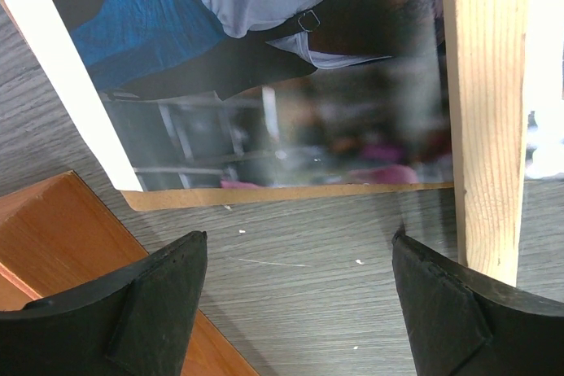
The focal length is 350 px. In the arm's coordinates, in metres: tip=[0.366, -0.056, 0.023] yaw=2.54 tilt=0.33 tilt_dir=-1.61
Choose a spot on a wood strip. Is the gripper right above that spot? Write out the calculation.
Wood strip: pixel (483, 22)
Where the gripper would land: (302, 228)
Error right in the image ≈ 0.050 m
Error up in the image ≈ 0.086 m
Image right, in the arm's axes = (cos(yaw), sin(yaw)) = (cos(2.54), sin(2.54)) = (-0.824, 0.566)
Image up, in the arm's axes = (-sin(yaw), cos(yaw)) = (-0.566, -0.824)
Move = error right * image right + error up * image up = 0.050 * (-0.824, 0.566) + 0.086 * (-0.566, -0.824) = (-0.090, -0.043) m
Goal = tip + move = (0.366, -0.056) + (-0.090, -0.043) = (0.276, -0.099) m
Length of the move = sqrt((-0.090)^2 + (-0.043)^2) = 0.100 m
Lined up (within 0.02 m)? 0.100 >= 0.02, so no
